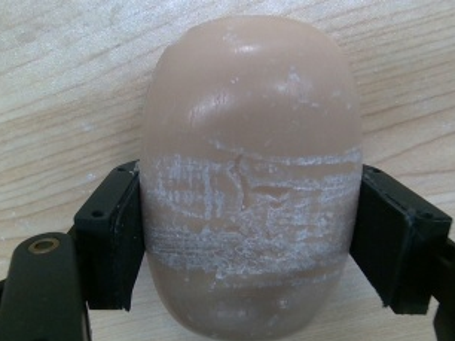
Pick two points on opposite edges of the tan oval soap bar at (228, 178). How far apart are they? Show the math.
True size ≈ 4.8 cm
Opposite edges: (142, 178), (359, 178)
Size in pixels = 359 − 142 = 217 px
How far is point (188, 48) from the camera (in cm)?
6.5
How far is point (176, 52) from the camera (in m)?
0.07
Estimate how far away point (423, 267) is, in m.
0.07
